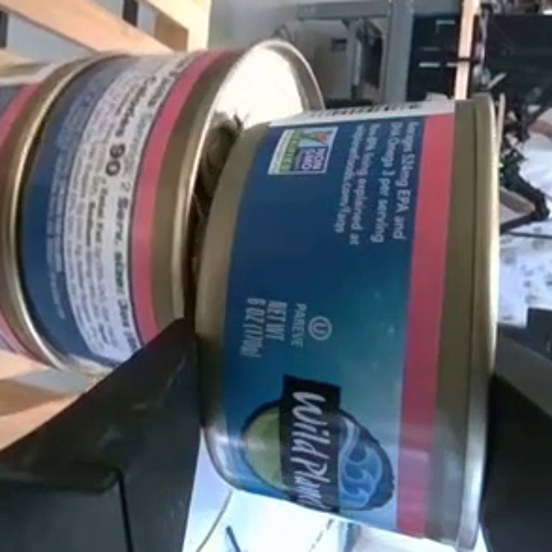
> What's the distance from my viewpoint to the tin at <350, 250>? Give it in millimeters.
90 mm
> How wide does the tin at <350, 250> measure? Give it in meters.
0.044 m
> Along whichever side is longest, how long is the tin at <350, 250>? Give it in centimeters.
6.5 cm
